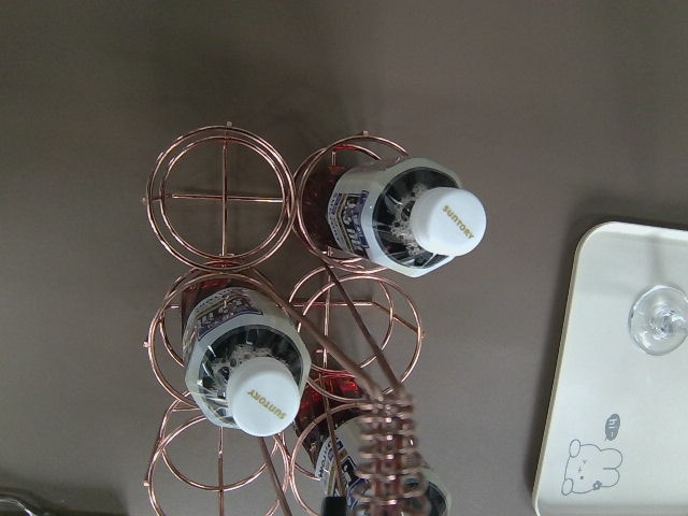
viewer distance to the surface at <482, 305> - 46.4 cm
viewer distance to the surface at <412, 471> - 27.2 cm
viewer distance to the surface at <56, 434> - 41.6 cm
